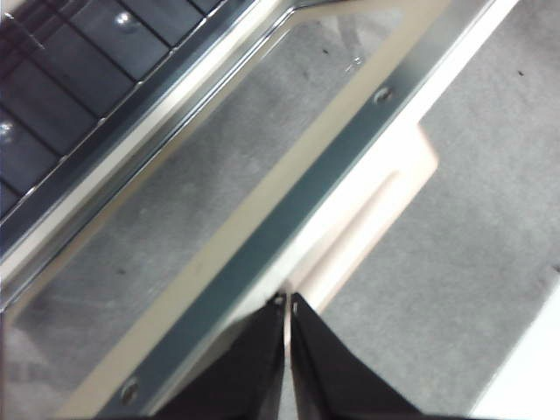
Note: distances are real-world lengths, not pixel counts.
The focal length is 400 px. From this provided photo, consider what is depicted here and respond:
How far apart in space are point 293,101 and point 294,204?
8.01 inches

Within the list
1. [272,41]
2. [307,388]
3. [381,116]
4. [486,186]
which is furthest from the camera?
[486,186]

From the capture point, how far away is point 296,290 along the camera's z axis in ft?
0.385

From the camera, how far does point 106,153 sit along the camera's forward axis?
0.241 meters

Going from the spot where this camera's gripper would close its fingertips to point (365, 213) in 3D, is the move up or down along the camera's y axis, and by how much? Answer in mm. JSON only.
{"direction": "up", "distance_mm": 29}

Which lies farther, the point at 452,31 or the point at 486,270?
the point at 486,270

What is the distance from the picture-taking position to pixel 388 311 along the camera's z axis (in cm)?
29.4

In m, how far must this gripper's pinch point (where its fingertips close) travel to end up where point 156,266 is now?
0.175

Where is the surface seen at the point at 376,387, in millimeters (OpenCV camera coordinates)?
(16, 32, 73)

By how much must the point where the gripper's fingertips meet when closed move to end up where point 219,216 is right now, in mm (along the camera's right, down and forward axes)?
(-49, -25, 157)

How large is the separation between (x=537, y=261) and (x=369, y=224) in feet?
0.842

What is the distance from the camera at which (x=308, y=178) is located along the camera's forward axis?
109 millimetres

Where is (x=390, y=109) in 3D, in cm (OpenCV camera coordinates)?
(2.7, -2.6, 10.4)

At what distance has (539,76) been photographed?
327mm

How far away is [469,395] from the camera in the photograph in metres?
0.299

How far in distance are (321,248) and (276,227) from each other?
0.016 meters

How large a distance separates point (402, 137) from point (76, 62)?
0.721ft

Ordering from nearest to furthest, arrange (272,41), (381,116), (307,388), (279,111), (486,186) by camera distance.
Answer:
(307,388) < (381,116) < (272,41) < (279,111) < (486,186)

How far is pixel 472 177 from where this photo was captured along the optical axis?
31.1 cm

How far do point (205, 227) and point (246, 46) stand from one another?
0.122 metres

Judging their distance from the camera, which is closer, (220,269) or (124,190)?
(220,269)

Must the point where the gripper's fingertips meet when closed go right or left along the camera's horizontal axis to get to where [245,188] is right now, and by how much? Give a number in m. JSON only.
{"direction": "left", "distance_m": 0.030}

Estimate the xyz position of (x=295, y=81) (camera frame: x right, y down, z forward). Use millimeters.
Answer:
(6, -96, 296)

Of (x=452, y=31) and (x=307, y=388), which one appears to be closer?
(x=307, y=388)

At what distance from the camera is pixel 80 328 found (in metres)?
0.264

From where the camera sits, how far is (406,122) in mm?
106
